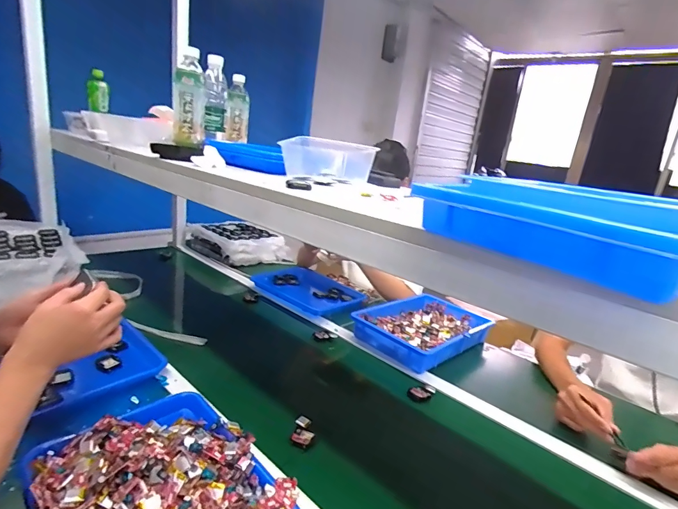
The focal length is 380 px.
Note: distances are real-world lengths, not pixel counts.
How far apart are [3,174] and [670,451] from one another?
1957 mm

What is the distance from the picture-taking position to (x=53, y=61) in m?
1.08

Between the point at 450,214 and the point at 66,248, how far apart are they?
100.8cm

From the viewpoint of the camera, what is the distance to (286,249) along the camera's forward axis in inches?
58.15

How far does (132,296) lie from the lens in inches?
41.41

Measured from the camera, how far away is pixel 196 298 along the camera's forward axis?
1.64 metres

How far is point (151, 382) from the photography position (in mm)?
736

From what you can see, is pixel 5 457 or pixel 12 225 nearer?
pixel 5 457

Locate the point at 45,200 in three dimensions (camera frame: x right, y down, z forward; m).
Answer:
(-0.951, -0.175, 1.243)

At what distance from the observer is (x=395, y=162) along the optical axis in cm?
121.5

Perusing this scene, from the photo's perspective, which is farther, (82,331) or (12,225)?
(12,225)

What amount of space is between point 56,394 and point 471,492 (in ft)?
2.29

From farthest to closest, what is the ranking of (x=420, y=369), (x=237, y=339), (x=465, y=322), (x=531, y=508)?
(x=465, y=322), (x=237, y=339), (x=420, y=369), (x=531, y=508)

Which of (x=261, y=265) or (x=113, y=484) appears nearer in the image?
(x=113, y=484)

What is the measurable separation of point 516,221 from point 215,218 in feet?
5.00

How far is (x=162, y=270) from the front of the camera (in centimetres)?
148.6

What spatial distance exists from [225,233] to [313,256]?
40.2 cm

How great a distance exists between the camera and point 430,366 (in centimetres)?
88.5

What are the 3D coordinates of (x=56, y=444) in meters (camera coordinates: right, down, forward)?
(-0.397, 0.266, 0.539)

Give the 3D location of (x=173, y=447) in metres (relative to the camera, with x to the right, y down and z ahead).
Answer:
(-0.212, 0.246, 0.490)

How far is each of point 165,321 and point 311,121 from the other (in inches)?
60.10

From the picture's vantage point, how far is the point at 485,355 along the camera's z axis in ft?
3.41

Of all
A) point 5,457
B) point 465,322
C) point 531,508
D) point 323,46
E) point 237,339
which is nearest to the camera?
point 5,457
